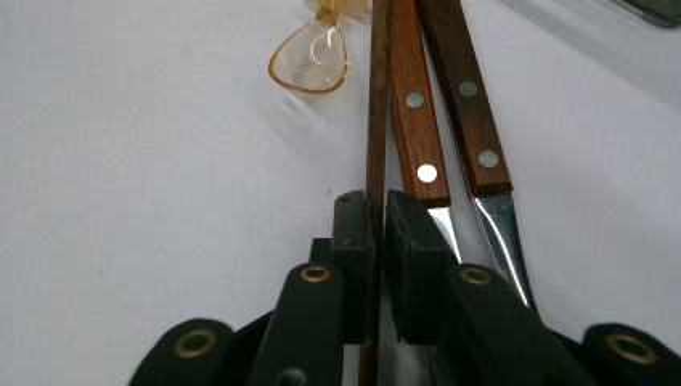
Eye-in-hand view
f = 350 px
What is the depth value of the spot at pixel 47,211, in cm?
11.8cm.
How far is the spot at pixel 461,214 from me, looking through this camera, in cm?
11.4cm.
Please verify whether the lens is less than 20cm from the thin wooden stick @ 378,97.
Yes.
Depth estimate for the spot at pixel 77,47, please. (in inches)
5.6in.
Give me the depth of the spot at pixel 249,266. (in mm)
109mm.
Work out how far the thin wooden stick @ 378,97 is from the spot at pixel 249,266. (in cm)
6.7cm.
